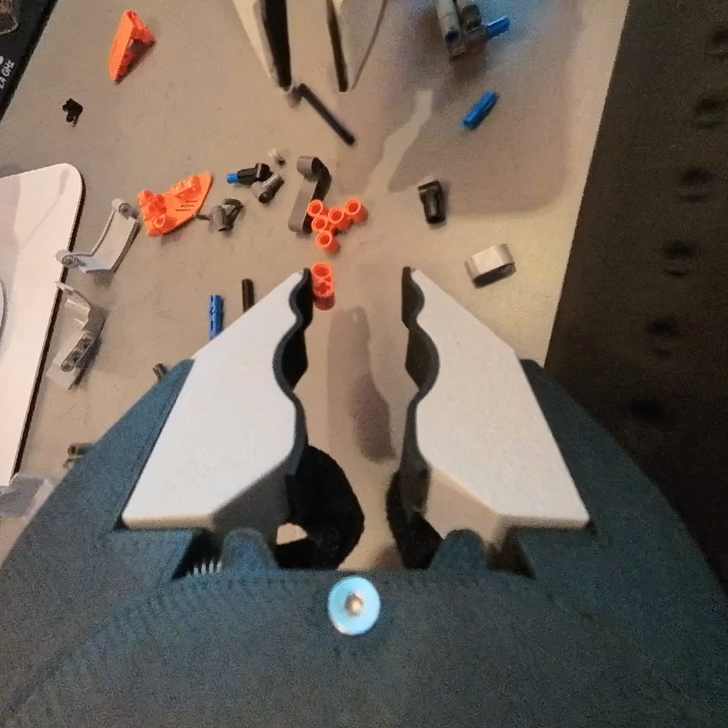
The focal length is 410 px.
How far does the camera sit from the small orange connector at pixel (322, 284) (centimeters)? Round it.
14 cm.
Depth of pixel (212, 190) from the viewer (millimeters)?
207 mm.
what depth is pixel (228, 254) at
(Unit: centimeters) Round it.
20 cm.
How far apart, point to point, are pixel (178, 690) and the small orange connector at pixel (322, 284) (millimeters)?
111 mm.
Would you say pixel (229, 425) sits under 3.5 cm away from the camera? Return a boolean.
False
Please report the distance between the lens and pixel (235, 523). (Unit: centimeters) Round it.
7 cm.
